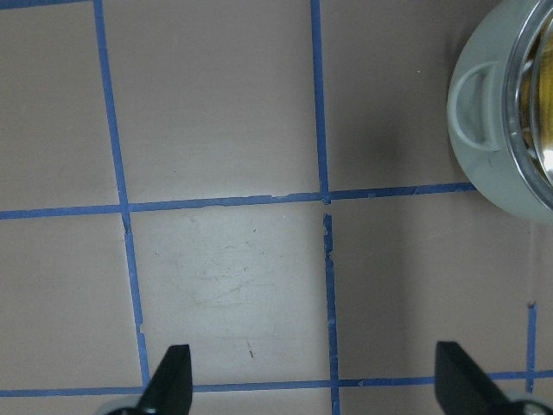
**How far does point column 91, row 367 sit from point column 146, row 181? Give it in cm. Leave out the unit.**
25.6

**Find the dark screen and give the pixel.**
dark screen not found

**Find the distance between the pot and the camera. Give it in cm. Leave out the unit.**
35.6

